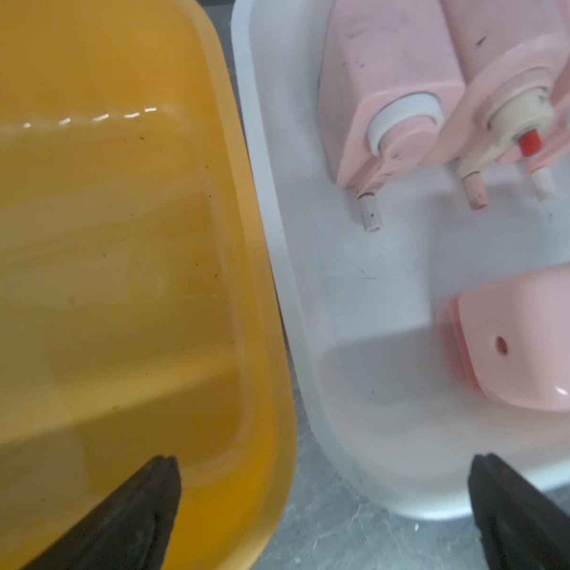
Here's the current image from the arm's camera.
1. need the TCP aimed at the pink sharpener at pixel (564, 333), camera frame up or down? Reply in plain English.
Looks like up.
2. Is the gripper to the left of the yellow tray at pixel (76, 341) in the image?
No.
3. I need the approach-axis distance from the fingertips to the yellow tray at pixel (76, 341). (in mm) Reply in plain English.
It's 82 mm.
4. Identify whether the pink sharpener at pixel (564, 333) is left or right of the gripper in the image. Reply in plain English.
The answer is right.
